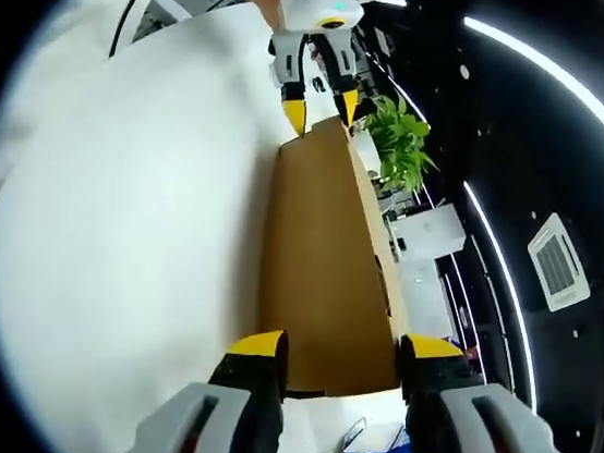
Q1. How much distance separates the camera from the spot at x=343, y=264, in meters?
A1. That's 0.146 meters.

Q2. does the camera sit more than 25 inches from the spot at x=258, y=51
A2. no

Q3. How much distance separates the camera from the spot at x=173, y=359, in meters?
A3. The depth is 0.089 meters.

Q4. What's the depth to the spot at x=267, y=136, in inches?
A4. 11.3 inches, roughly.

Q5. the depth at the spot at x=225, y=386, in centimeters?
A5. 6.3 centimeters, roughly.

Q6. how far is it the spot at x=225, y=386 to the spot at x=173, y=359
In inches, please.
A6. That's roughly 1.9 inches.

